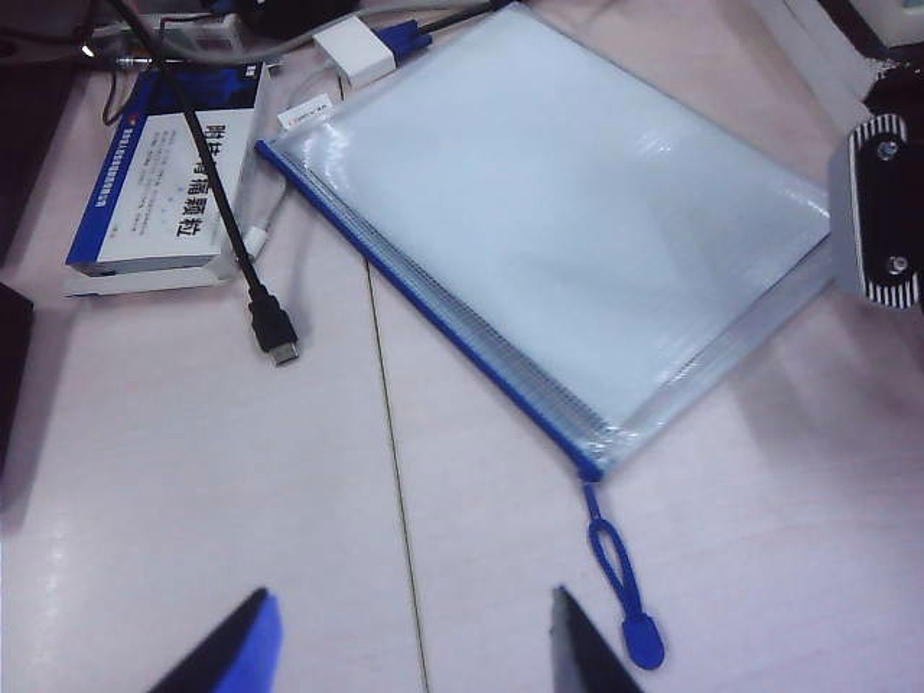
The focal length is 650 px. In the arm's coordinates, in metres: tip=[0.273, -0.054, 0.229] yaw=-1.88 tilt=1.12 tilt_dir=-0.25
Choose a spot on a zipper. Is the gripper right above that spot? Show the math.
Zipper: pixel (435, 309)
Spot straight below the gripper: below the picture
Gap right in the picture ≈ -0.038 m
Gap up in the picture ≈ 0.207 m
Picture right, in the arm's axes = (cos(yaw), sin(yaw)) = (cos(-1.88), sin(-1.88)) = (-0.304, -0.953)
Picture up, in the arm's axes = (-sin(yaw), cos(yaw)) = (0.953, -0.304)
Move = gap right * picture right + gap up * picture up = -0.038 * (-0.304, -0.953) + 0.207 * (0.953, -0.304) = (0.209, -0.027) m
Target = tip + move = (0.273, -0.054) + (0.209, -0.027) = (0.482, -0.081) m
Distance to move = sqrt(0.209^2 + (-0.027)^2) = 0.211 m
Lined up (within 0.02 m)? 0.211 >= 0.02, so no
